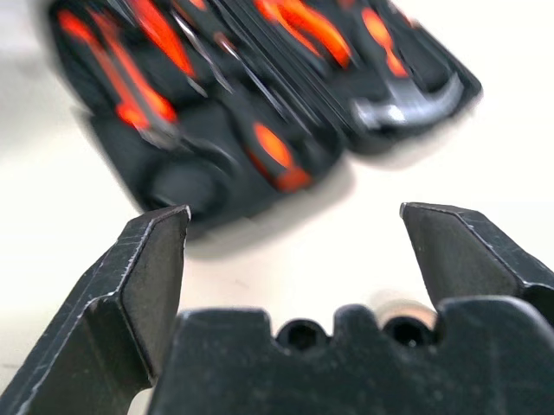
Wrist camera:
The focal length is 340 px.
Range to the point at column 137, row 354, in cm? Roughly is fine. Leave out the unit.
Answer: 6
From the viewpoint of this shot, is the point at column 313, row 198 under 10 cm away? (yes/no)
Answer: No.
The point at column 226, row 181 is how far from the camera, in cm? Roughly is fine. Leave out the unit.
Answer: 21
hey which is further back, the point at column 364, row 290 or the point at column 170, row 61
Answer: point at column 170, row 61
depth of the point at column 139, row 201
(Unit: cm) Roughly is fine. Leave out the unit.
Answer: 19
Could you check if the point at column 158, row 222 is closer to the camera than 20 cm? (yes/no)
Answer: Yes.
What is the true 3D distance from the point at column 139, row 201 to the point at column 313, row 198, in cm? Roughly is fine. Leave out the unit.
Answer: 11
